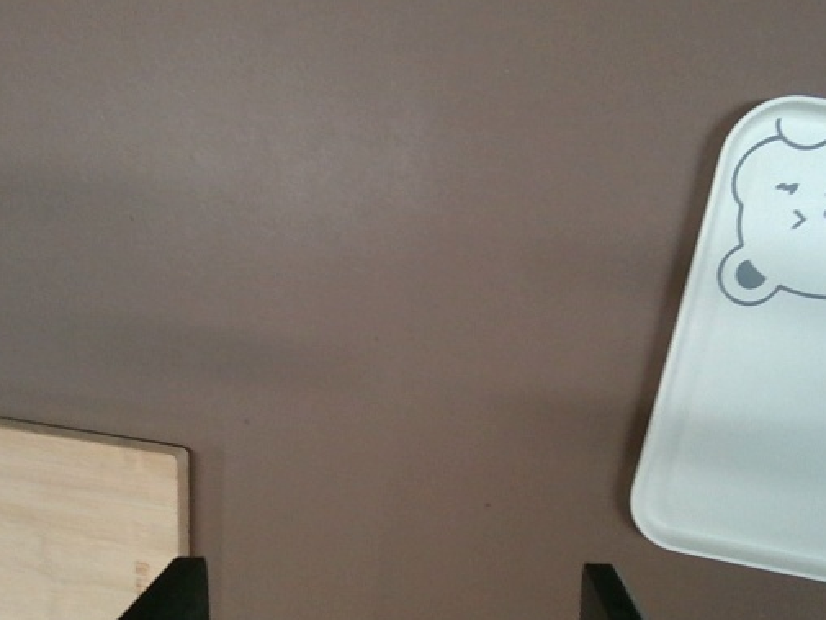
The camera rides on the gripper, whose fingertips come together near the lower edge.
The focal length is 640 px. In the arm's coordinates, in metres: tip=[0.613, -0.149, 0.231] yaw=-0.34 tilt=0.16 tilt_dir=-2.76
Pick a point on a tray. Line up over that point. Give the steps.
Tray: at (799, 449)
Spot straight below the gripper: (464, 386)
Gap right in the image ~ 0.199 m
Gap up in the image ~ -0.036 m
Image right, in the arm's axes = (cos(yaw), sin(yaw)) = (cos(-0.34), sin(-0.34)) = (0.943, -0.333)
Image up, in the arm's axes = (-sin(yaw), cos(yaw)) = (0.333, 0.943)
Move = gap right * image right + gap up * image up = 0.199 * (0.943, -0.333) + (-0.036) * (0.333, 0.943) = (0.176, -0.100) m
New position = tip + move = (0.613, -0.149) + (0.176, -0.100) = (0.789, -0.249) m
Length of the move = sqrt(0.176**2 + (-0.100)**2) = 0.202 m
Lined up already (within 0.02 m)? 0.202 >= 0.02, so no
